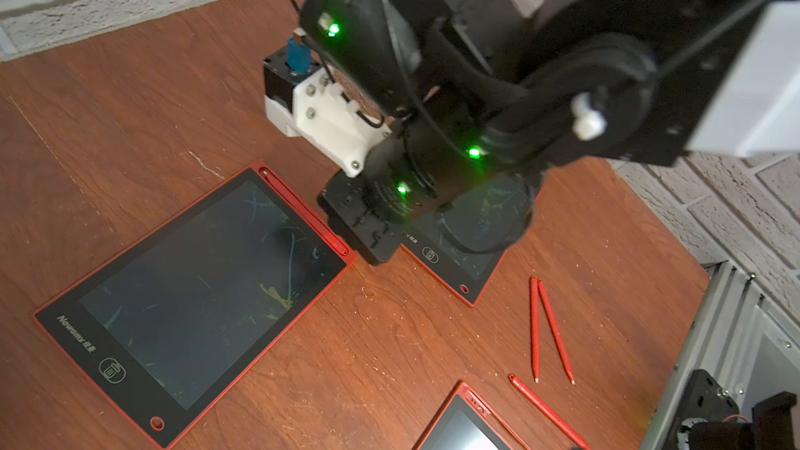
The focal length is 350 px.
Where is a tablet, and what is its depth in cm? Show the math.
Pixel: (165, 324)
Edge pixels: (143, 238), (261, 355)
Size in the image = √((261 - 143)² + (355 - 238)²) = 166 px
True size ≈ 14.2 cm
Depth = focal length · true size / size in the image = 350 · 14.2 / 166 = 29.9 cm
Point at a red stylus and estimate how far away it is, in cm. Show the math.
Pixel: (536, 348)
Edge pixels: (534, 276), (535, 381)
Size in the image = √((535 - 534)² + (381 - 276)²) = 105 px
True size ≈ 11.3 cm
Depth = focal length · true size / size in the image = 350 · 11.3 / 105 = 37.7 cm
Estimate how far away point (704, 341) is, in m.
0.467
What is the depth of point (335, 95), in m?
0.245
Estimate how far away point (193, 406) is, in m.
0.276
